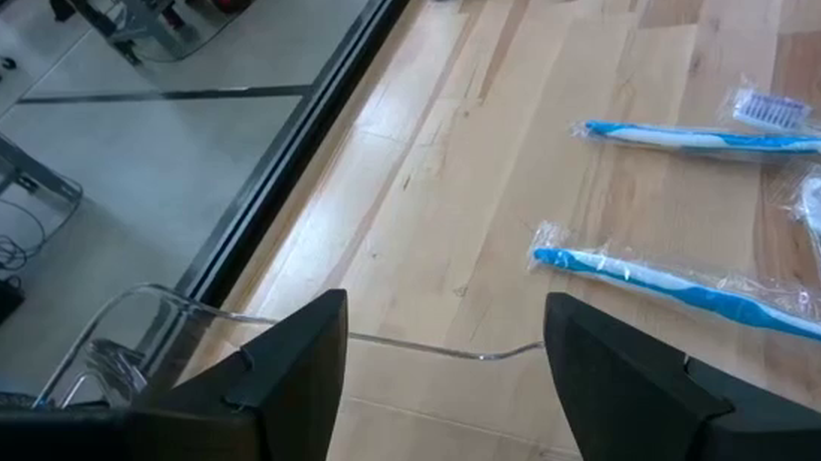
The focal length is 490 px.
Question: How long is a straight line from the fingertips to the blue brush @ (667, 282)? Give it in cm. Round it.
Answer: 16 centimetres

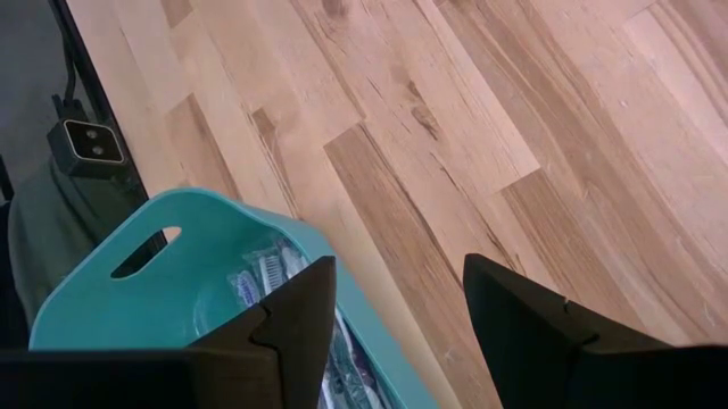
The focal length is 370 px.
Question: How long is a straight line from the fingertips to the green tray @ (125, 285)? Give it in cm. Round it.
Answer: 24 centimetres

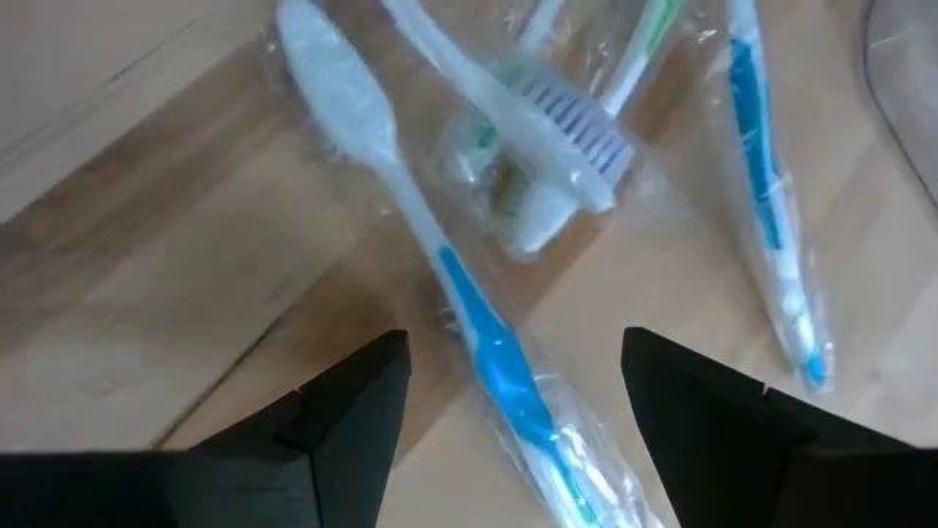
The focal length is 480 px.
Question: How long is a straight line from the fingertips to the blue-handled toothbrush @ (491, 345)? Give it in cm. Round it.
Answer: 1 centimetre

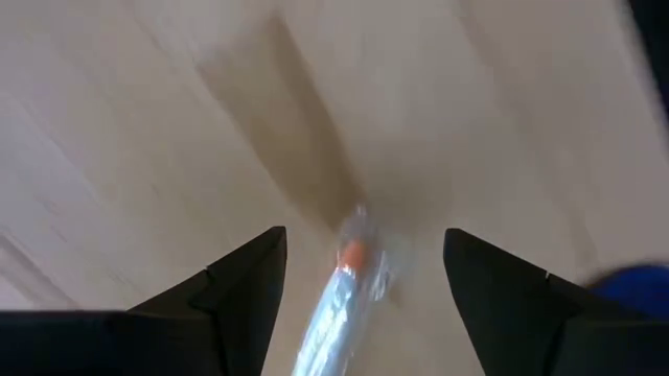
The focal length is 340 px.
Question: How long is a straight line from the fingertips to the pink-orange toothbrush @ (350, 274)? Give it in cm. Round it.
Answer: 2 centimetres

